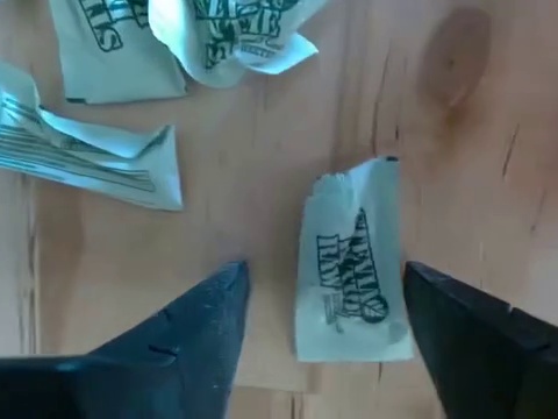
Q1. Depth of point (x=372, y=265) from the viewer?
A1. 10.6 cm

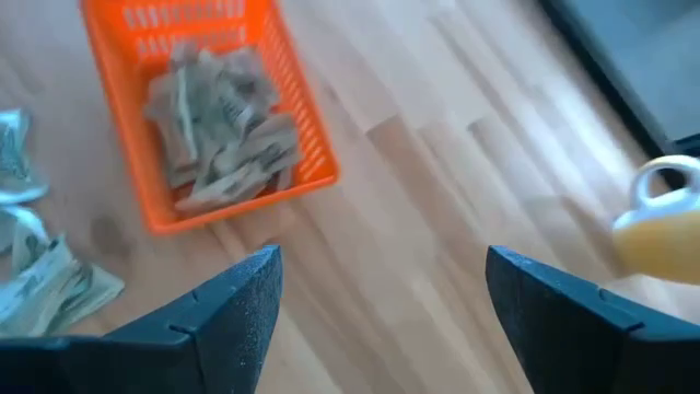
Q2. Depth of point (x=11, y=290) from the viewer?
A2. 19.4 cm

